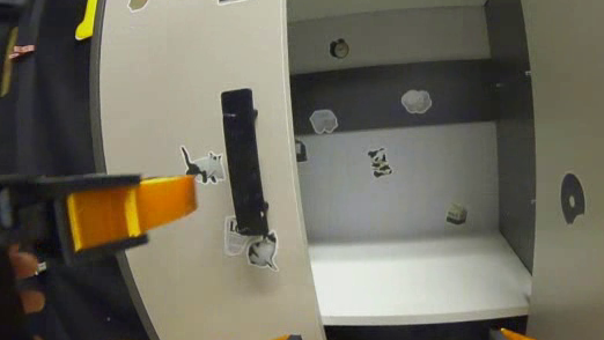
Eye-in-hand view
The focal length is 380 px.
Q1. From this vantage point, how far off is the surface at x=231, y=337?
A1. 35.9 cm

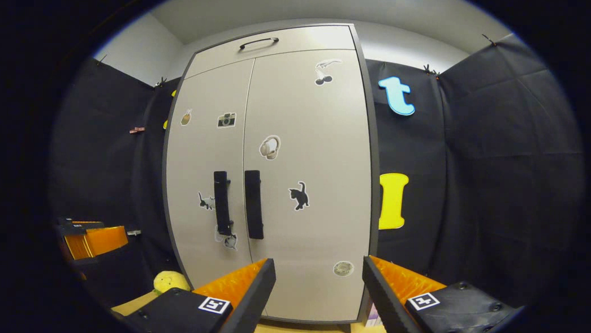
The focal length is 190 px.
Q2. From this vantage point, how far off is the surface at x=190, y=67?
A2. 44.9 cm

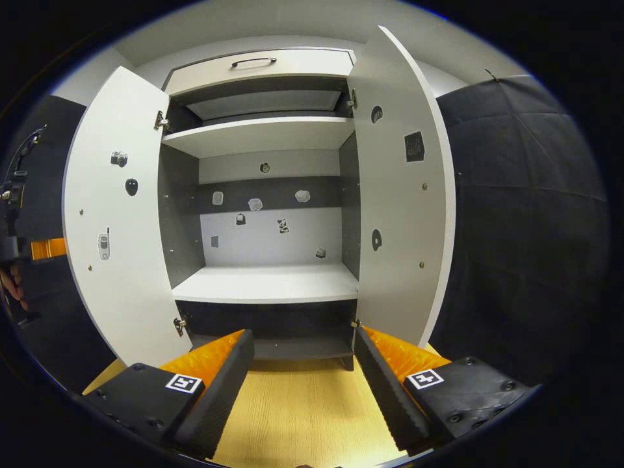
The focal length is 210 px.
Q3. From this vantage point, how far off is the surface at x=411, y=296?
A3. 22.9 cm

